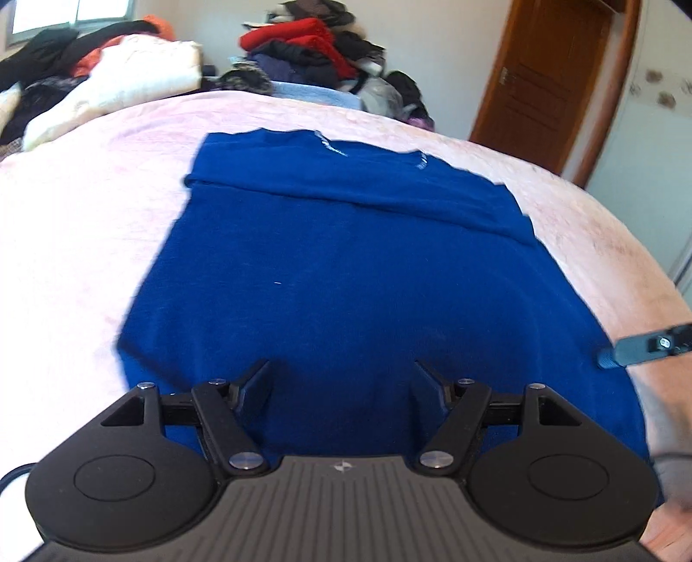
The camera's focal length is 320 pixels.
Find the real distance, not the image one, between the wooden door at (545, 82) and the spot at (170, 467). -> approximately 269.6 cm
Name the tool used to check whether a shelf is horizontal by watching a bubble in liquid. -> A spirit level
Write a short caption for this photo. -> Blue garment laid out before a robot gripper
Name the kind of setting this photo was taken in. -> Indoors, in a room with piles of fabric
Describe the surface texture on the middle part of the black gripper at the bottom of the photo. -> It has a row of parallel vertical ridges.
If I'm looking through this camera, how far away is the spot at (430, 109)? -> approximately 203.1 cm
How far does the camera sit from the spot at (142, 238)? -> approximately 21.8 cm
